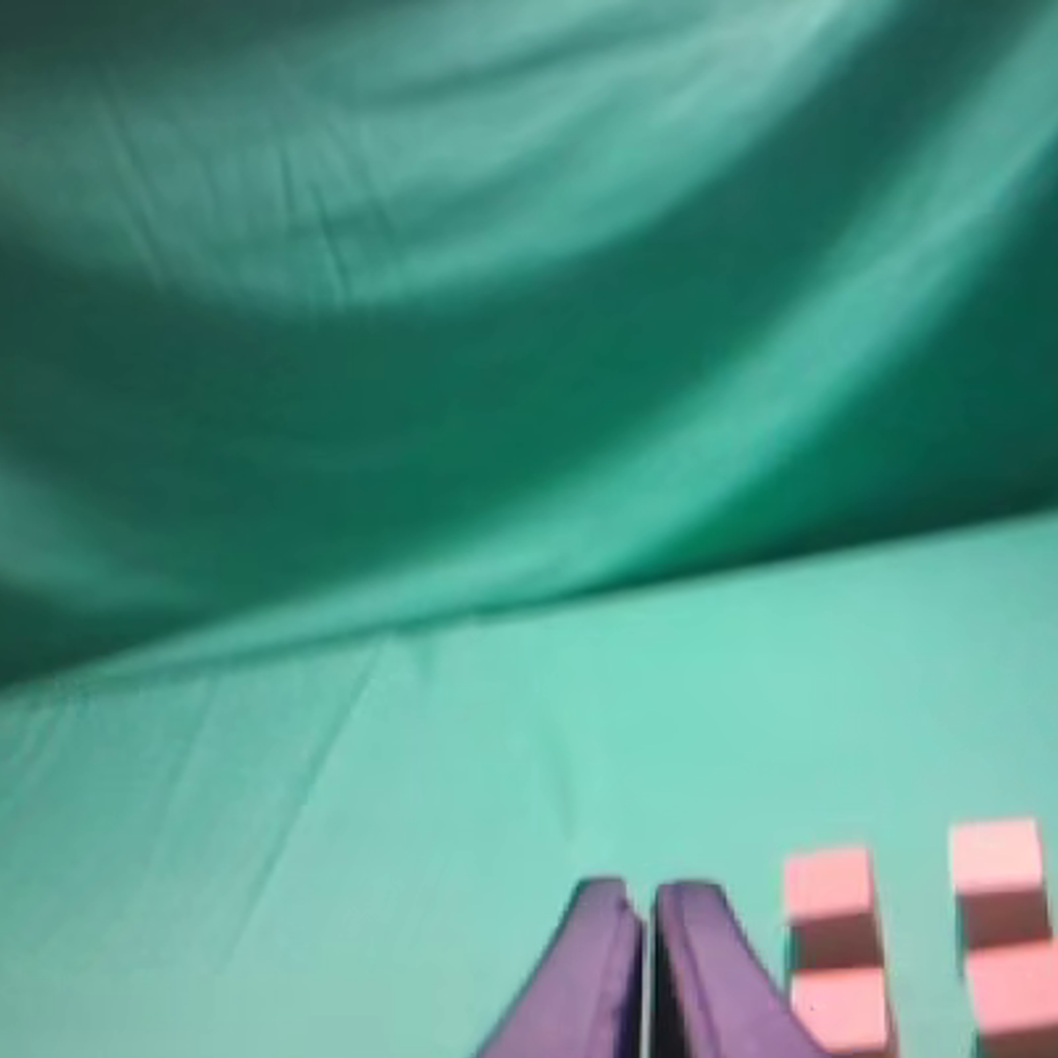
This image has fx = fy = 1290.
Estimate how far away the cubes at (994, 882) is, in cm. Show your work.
True size ≈ 2.9 cm
Edge pixels: (954, 887), (1043, 878)
Size in the image = √((1043 − 954)² + (887 − 878)²) = 89 px
Distance from the camera = focal length × true size ÷ size in the image = 1290 × 2.9 ÷ 89 = 42.0 cm
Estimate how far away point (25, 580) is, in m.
0.860
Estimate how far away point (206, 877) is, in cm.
62.0
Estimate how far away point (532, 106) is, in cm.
67.4
